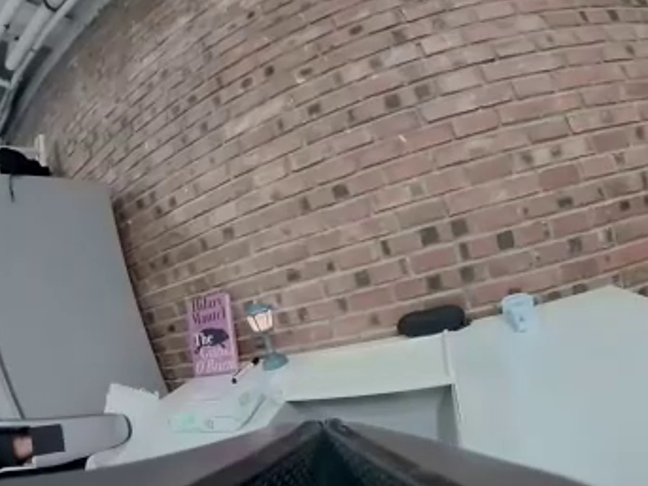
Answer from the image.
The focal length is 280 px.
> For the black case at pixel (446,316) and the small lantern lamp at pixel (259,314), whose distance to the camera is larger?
small lantern lamp
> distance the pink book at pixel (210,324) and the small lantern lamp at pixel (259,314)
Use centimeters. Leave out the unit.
21.8
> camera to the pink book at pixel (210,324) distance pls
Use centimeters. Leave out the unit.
84.8
